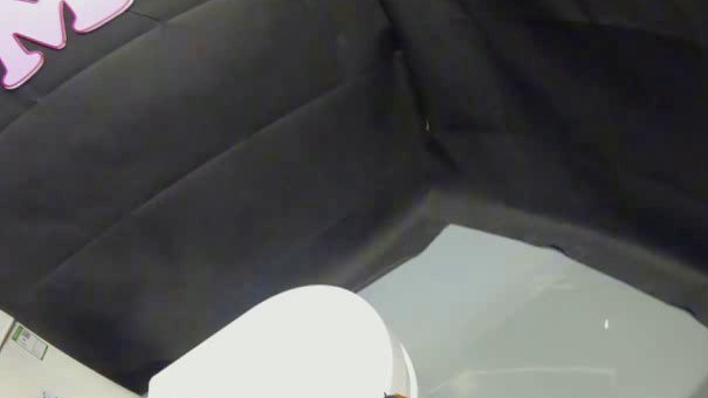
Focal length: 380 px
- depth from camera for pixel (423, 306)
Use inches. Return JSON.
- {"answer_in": 32.0}
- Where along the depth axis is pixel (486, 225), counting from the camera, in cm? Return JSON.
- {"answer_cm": 97.8}
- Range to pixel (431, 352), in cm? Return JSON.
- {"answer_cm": 69.6}
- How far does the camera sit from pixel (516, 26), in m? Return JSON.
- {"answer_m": 0.621}
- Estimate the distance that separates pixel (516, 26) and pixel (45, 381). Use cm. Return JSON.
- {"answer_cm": 102.6}
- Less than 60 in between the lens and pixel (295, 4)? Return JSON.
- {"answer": true}
